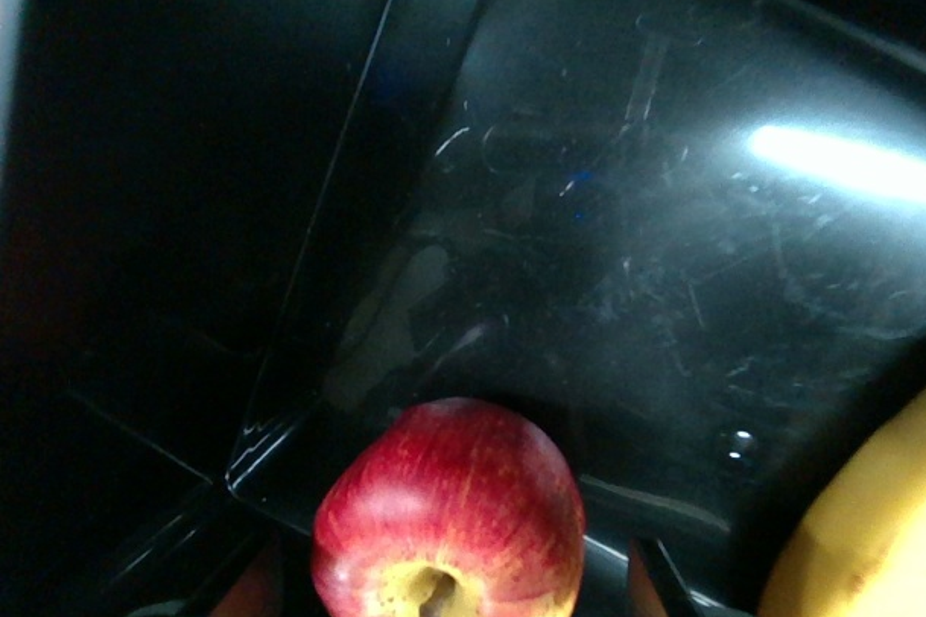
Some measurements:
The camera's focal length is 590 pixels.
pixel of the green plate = No green plate in view
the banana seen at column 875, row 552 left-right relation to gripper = Right
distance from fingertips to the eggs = No eggs in this image
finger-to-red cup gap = Red cup not found
